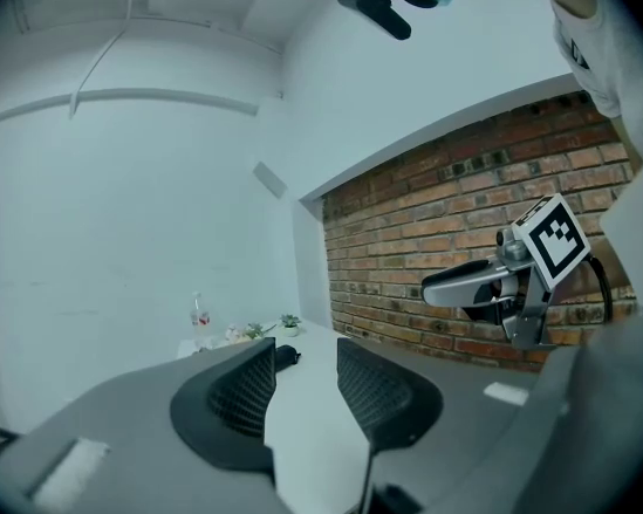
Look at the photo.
Input: which of the point at x=408, y=155 and the point at x=260, y=179 does the camera see from farther away
Output: The point at x=260, y=179.
Input: distance from camera to the point at x=410, y=289 (cm)?
Output: Approximately 64.2 centimetres.
Input: Depth to the point at x=325, y=109, please. (in cm)
Output: Approximately 73.8 centimetres.
Input: distance from camera to the point at x=464, y=328 (cm)?
Output: Approximately 47.7 centimetres.
